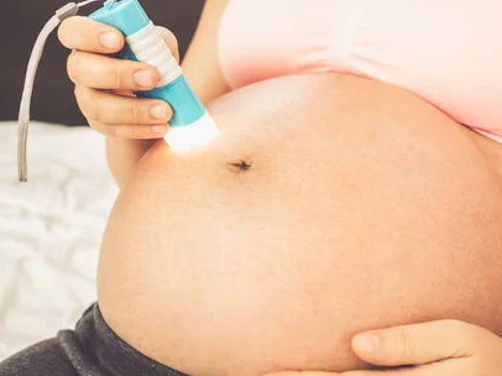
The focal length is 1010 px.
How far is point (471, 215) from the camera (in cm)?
70.8
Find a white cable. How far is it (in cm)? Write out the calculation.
Pixel: (32, 74)
Edges: (20, 181), (69, 3)
Size in the image = √((69 - 20)² + (181 - 3)²) = 185 px
Physical size ≈ 12.3 cm
Distance from the camera = focal length × physical size / size in the image = 1010 × 12.3 / 185 = 67.2 cm
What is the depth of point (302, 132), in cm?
73.7
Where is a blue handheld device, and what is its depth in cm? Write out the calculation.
Pixel: (168, 73)
Edges: (113, 0), (203, 144)
Size in the image = √((203 - 113)² + (144 - 0)²) = 170 px
Physical size ≈ 11.1 cm
Distance from the camera = focal length × physical size / size in the image = 1010 × 11.1 / 170 = 65.9 cm
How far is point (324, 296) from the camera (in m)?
0.661
